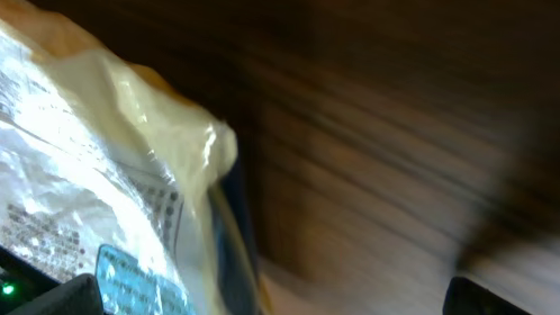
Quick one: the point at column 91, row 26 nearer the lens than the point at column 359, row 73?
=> No.
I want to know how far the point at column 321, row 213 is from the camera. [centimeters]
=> Approx. 11.4 cm.
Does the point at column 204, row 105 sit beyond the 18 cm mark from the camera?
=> No.
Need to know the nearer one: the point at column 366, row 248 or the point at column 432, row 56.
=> The point at column 432, row 56.
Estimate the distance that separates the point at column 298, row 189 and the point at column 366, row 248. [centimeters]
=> Approx. 2.8 cm.
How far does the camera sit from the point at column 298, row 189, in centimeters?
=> Approx. 11.3 cm.
